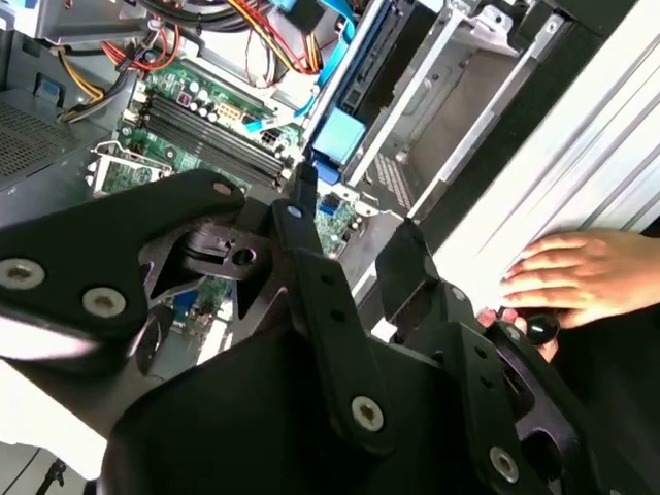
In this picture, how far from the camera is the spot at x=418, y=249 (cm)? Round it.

~14 cm

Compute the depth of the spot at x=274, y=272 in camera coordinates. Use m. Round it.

~0.10 m

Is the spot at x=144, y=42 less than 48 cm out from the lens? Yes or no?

Yes

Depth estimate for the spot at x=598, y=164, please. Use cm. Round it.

~40 cm

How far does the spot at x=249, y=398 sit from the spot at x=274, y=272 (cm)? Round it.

~4 cm

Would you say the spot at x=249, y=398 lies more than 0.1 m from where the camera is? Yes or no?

No

